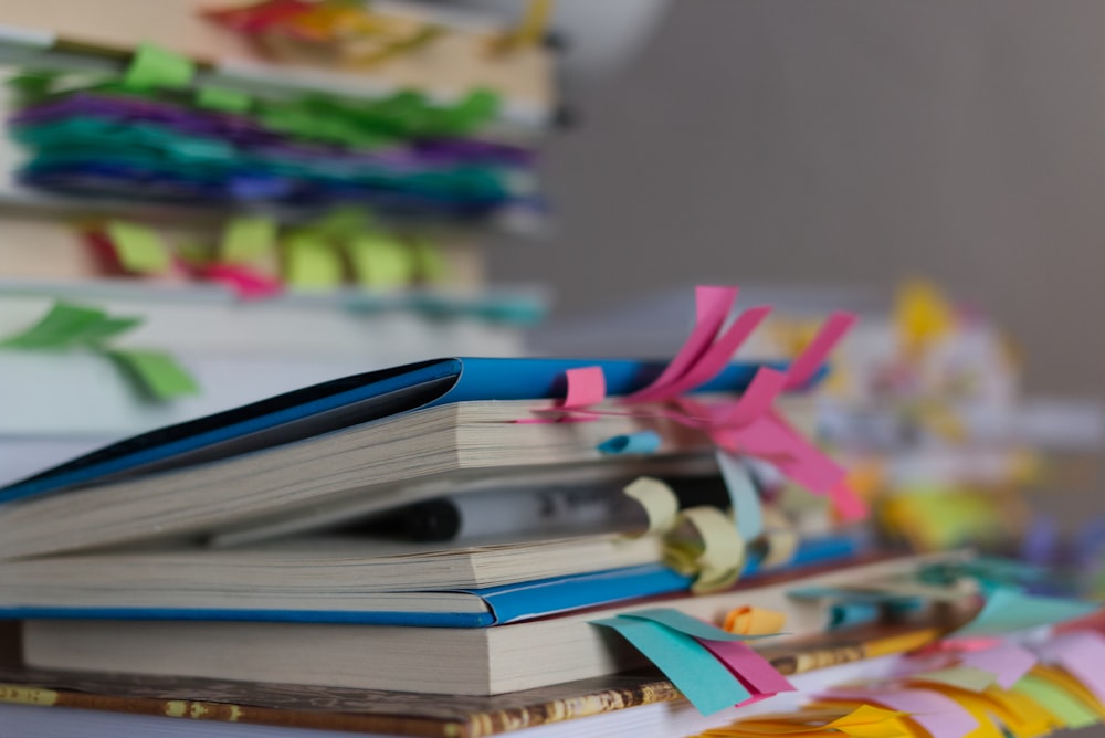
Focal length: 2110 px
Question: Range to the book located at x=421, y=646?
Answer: 0.431 m.

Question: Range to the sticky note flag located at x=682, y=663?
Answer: 0.439 m.

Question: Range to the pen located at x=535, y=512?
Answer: 0.495 m.

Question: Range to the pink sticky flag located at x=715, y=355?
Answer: 0.484 m.

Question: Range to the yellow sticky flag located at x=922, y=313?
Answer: 0.857 m.

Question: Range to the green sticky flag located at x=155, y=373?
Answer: 0.545 m.

